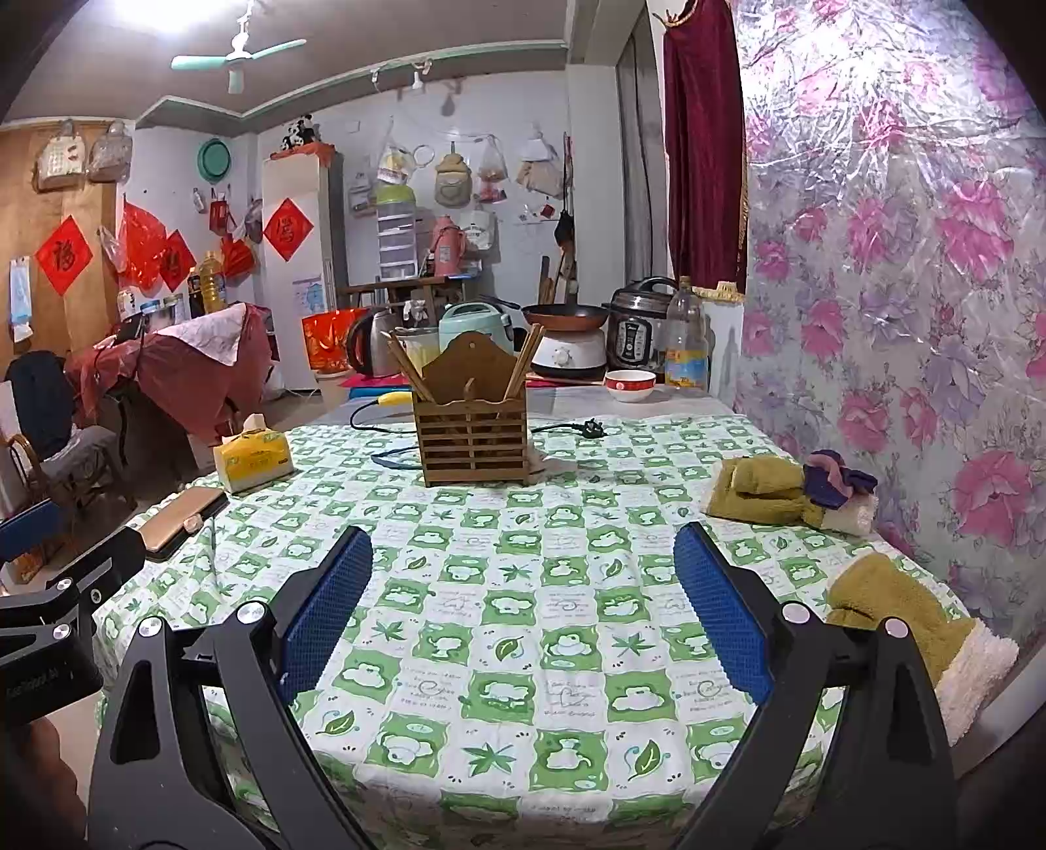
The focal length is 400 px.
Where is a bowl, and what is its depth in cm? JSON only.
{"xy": [629, 385], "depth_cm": 88.0}
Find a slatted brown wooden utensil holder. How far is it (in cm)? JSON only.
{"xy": [470, 438], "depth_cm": 51.3}
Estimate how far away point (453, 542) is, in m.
0.402
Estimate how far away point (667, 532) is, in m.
0.392
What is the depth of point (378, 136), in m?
2.190
